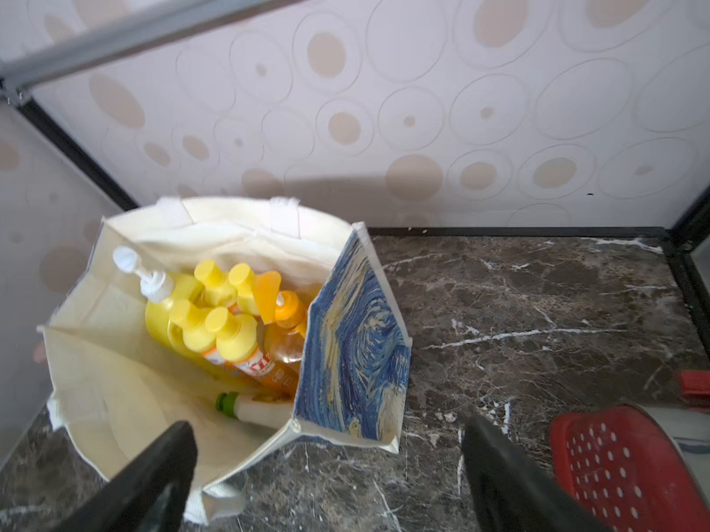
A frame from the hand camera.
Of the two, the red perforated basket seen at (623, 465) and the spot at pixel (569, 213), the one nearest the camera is the red perforated basket seen at (623, 465).
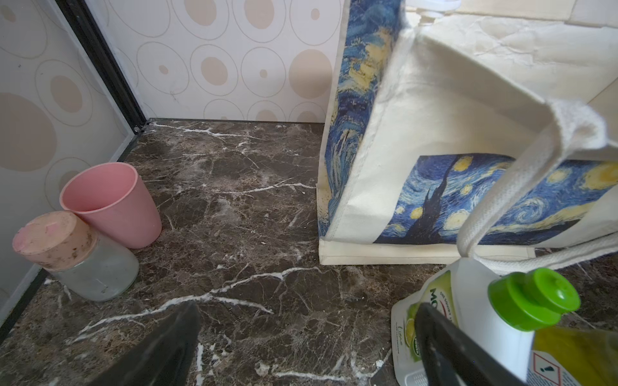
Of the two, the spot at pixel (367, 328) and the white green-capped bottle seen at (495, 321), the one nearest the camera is the white green-capped bottle seen at (495, 321).
